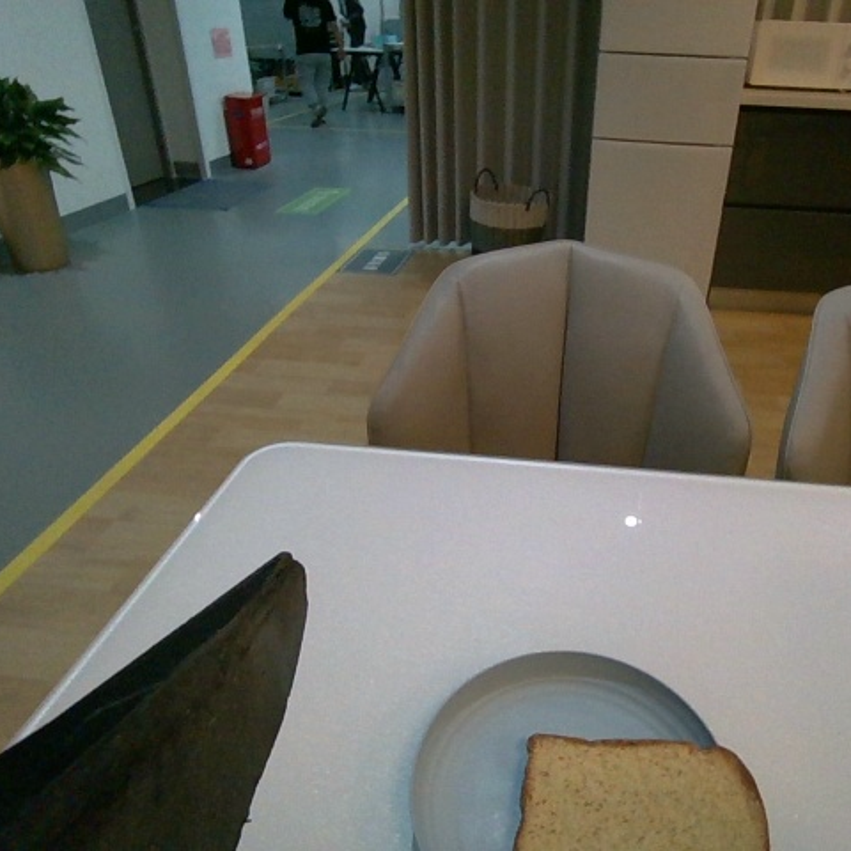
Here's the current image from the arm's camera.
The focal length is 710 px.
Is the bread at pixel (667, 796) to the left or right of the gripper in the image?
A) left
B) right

B

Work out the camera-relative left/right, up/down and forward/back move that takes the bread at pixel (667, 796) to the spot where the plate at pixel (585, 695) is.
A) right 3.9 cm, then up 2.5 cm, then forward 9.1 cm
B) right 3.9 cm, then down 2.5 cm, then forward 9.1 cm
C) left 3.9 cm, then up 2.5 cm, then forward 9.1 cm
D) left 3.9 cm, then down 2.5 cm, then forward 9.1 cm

C

